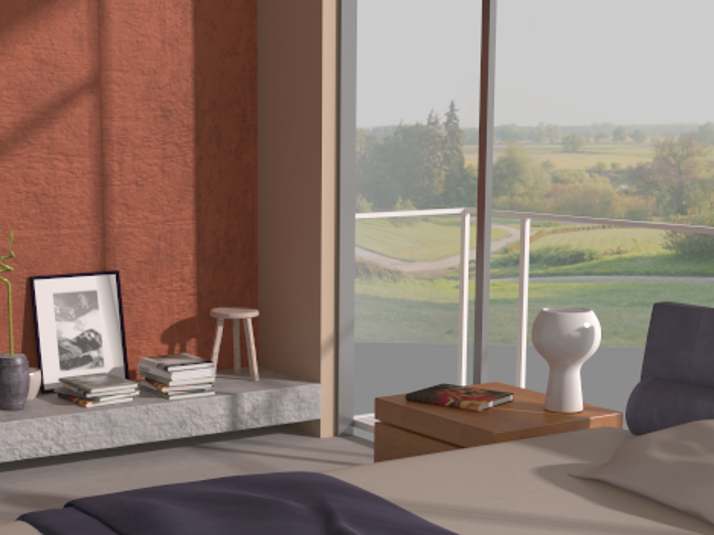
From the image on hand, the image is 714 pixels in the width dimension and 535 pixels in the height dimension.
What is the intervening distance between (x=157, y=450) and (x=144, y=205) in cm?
121

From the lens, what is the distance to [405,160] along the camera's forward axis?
23323 millimetres

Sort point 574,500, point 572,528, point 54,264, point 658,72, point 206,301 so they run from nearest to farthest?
point 572,528 → point 574,500 → point 54,264 → point 206,301 → point 658,72

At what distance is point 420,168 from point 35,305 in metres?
17.4

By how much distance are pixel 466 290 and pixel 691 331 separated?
110 inches

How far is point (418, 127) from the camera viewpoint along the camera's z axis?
76.3ft

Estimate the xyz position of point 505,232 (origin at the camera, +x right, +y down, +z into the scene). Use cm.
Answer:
(247, -58, 2333)

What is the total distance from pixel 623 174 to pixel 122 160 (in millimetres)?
17521

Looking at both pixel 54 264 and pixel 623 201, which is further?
pixel 623 201

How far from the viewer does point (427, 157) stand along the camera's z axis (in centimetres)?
2329

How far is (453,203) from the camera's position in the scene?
76.6 ft

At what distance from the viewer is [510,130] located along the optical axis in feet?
75.9

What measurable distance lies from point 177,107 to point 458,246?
16996 millimetres

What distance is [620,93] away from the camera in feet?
75.4

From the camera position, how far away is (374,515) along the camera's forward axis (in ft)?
10.7

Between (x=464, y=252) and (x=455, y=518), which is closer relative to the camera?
(x=455, y=518)

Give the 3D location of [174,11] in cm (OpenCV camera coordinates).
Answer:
(-88, -124, 657)

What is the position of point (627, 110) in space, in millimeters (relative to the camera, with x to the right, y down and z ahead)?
(4368, -2543, 22982)

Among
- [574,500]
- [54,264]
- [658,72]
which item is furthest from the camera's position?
[658,72]

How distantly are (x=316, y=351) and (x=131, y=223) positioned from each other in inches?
43.1

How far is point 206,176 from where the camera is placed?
22.2 feet

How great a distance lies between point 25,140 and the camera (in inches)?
243
